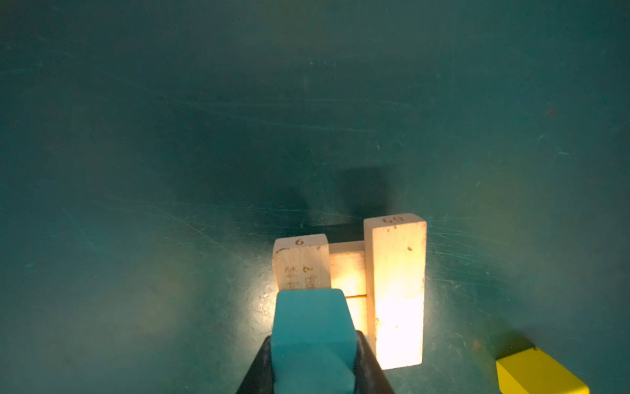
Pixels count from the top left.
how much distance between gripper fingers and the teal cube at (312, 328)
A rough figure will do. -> About 2 cm straight-line.
